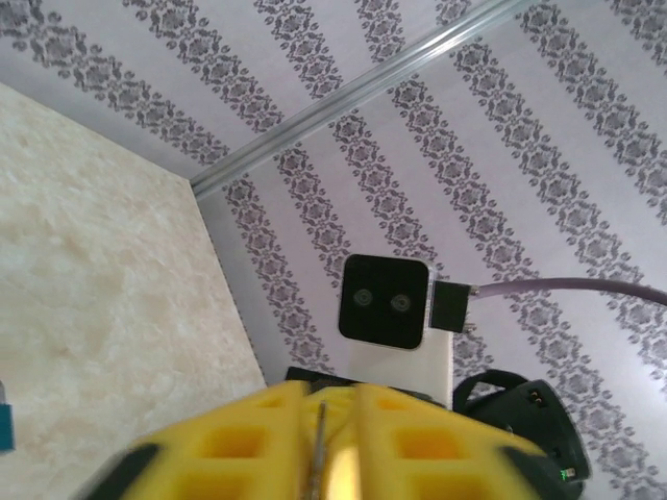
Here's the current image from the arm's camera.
The distance between the lens and the point at (421, 245) is 76 centimeters.
The point at (172, 403) sits 49 centimeters from the camera.
The point at (626, 84) sits 69 centimeters from the camera.
The depth of the point at (168, 22) is 54 centimeters.
